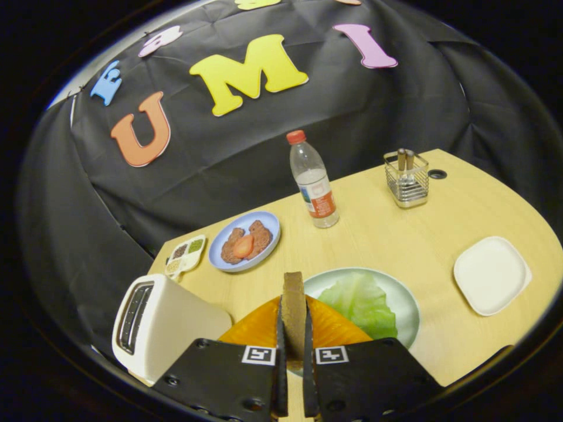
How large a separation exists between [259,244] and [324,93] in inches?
23.46

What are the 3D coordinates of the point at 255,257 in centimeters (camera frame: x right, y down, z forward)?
(-5.5, 10.7, 37.4)

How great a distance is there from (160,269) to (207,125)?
603 millimetres

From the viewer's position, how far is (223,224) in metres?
0.63

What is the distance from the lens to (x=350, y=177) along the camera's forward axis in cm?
57.9

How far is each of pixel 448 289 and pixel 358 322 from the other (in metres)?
0.15

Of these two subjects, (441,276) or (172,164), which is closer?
(441,276)

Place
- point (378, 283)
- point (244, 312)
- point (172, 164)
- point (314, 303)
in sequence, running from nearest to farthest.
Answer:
point (314, 303)
point (378, 283)
point (244, 312)
point (172, 164)

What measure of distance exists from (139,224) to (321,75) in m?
1.08

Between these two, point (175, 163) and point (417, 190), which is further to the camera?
point (175, 163)

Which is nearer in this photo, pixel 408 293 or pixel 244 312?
pixel 408 293

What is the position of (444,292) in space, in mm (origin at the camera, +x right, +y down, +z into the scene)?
(230, 136, 166)

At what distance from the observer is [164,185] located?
26.57 inches

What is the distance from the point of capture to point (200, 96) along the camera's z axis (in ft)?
1.67

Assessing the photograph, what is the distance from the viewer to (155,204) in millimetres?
708

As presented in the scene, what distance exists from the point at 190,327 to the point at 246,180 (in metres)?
0.61

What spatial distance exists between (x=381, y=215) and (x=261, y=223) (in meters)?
0.30

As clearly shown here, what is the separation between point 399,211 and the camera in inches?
14.10

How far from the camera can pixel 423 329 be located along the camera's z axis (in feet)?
0.45

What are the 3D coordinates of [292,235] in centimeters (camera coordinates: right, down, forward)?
(2.5, 6.6, 44.4)

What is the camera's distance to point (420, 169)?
0.890 ft

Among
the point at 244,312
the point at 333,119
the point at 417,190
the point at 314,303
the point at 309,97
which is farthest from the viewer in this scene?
the point at 333,119

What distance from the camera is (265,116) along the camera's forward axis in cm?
57.5
